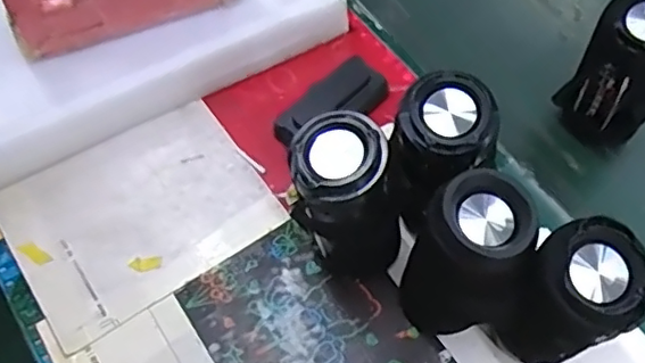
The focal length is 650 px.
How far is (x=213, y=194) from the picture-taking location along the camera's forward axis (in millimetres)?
550

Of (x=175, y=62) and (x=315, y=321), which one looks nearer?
(x=315, y=321)

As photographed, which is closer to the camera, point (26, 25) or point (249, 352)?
point (249, 352)

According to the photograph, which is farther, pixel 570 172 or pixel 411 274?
pixel 570 172

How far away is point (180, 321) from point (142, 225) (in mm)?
90

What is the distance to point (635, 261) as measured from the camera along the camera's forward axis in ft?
1.151

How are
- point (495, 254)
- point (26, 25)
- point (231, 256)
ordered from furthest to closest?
point (26, 25) > point (231, 256) > point (495, 254)

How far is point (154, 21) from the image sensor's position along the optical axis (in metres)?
0.617

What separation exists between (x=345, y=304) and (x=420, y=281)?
0.262ft

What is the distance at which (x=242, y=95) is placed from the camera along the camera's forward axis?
1.991ft

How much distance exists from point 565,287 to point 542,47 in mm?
376

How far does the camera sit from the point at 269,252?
1.715ft

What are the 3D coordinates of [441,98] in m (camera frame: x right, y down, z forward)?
(0.076, -0.052, 0.408)

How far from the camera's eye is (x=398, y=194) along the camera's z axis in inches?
16.84

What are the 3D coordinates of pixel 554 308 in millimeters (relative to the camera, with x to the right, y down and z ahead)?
(131, 72, 360)

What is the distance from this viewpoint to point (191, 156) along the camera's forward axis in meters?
0.565

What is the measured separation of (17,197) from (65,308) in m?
0.116

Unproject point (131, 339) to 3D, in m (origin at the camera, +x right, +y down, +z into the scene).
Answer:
(-0.142, 0.118, 0.494)

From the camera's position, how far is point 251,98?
608mm

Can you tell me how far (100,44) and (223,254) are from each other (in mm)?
243

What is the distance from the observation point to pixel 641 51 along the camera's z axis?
1.466ft

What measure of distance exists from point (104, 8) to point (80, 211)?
18.2cm

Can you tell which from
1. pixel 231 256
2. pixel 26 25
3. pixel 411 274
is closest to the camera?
pixel 411 274
